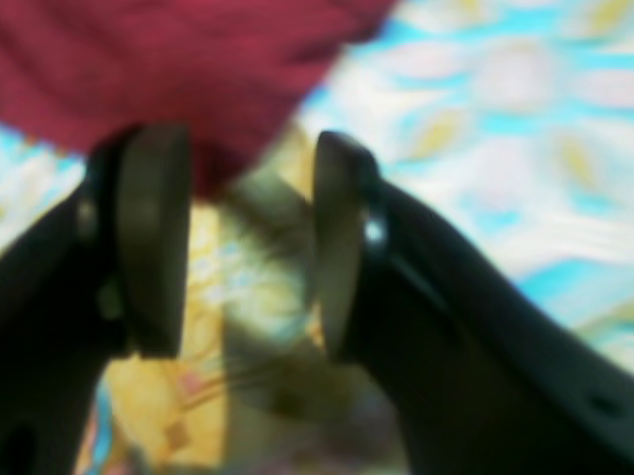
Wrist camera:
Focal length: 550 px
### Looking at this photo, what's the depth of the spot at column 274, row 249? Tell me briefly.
Roughly 13.9 cm.

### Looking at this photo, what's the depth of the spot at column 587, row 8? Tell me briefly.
Roughly 12.0 cm.

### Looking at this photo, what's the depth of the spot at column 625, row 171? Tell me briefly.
Roughly 12.2 cm.

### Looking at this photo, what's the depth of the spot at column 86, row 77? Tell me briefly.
Roughly 14.4 cm.

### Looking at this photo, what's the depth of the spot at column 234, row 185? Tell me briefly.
Roughly 13.8 cm.

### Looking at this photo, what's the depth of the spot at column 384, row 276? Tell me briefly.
Roughly 8.2 cm.

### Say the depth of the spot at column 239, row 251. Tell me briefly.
Somewhere near 14.0 cm.

